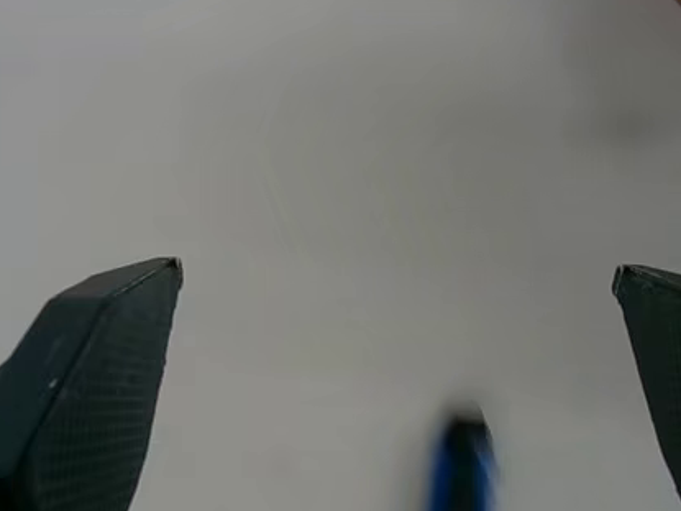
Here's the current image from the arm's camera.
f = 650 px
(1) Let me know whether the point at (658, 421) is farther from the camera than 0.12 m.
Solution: Nope.
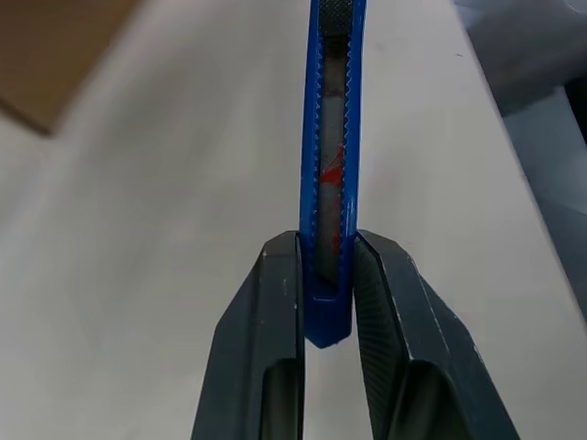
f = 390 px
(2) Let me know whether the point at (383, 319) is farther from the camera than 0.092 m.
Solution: Nope.
